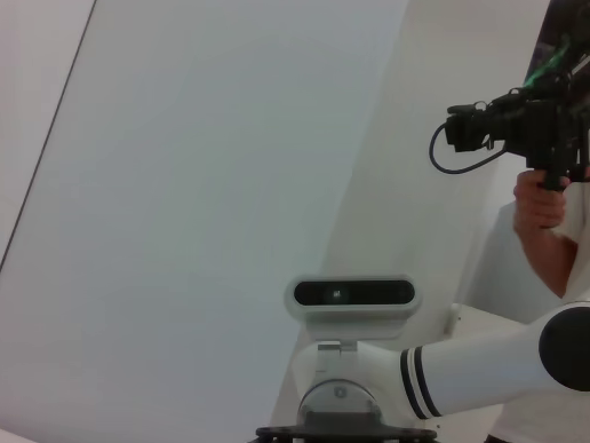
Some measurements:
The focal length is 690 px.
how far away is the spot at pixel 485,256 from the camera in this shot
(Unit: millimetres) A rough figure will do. 3196 mm.
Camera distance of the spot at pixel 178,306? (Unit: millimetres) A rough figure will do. 900 mm.
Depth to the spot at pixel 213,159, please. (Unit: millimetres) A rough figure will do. 921 mm.
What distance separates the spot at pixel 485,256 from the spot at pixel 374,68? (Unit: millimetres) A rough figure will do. 2392 mm.
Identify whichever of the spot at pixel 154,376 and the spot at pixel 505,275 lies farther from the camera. The spot at pixel 505,275.
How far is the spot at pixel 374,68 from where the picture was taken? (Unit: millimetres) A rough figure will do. 956 mm.
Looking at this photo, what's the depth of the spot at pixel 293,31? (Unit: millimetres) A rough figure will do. 945 mm.
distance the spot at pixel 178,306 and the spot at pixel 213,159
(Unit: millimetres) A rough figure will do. 198 mm.
